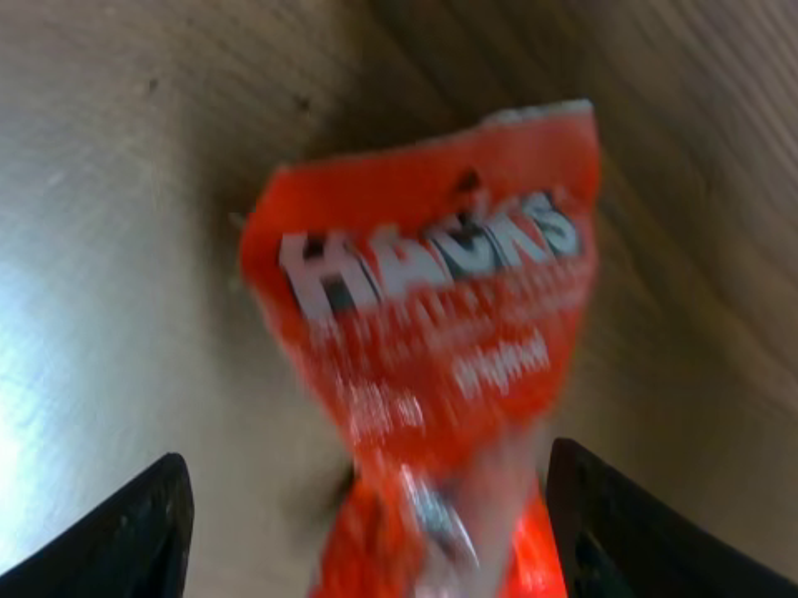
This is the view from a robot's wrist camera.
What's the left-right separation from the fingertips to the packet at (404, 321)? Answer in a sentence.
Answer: I need to move sideways to line up with the packet at (404, 321), and the move is 0.010 metres right.
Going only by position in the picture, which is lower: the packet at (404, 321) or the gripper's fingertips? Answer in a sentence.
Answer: The gripper's fingertips are lower in the picture.
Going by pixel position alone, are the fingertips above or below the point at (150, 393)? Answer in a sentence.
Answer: In the 2D image, the fingertips are below the point at (150, 393).
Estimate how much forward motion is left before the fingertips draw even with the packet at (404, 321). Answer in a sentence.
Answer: The fingertips would come level with the packet at (404, 321) after a forward move of 0.034 metres.
